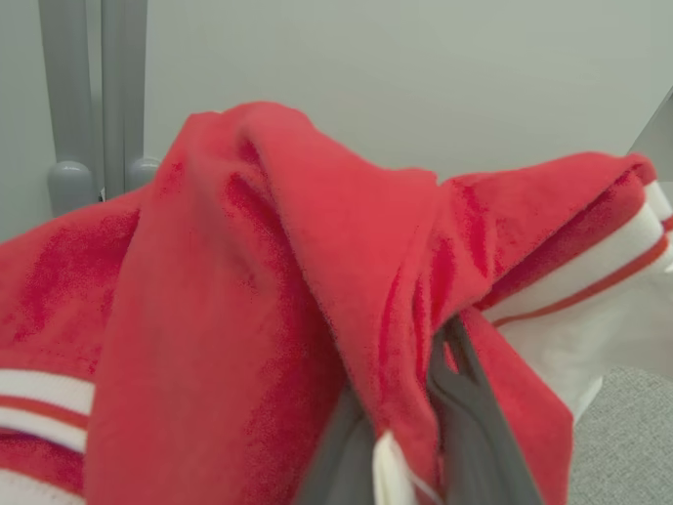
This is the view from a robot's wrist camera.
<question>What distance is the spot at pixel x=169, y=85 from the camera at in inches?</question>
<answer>The camera is 19.9 inches from the spot at pixel x=169, y=85.</answer>
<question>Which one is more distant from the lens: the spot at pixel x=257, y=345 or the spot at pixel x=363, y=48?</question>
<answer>I'd go with the spot at pixel x=363, y=48.</answer>
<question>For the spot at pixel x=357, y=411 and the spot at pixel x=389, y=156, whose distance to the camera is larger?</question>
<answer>The spot at pixel x=389, y=156 is more distant.</answer>
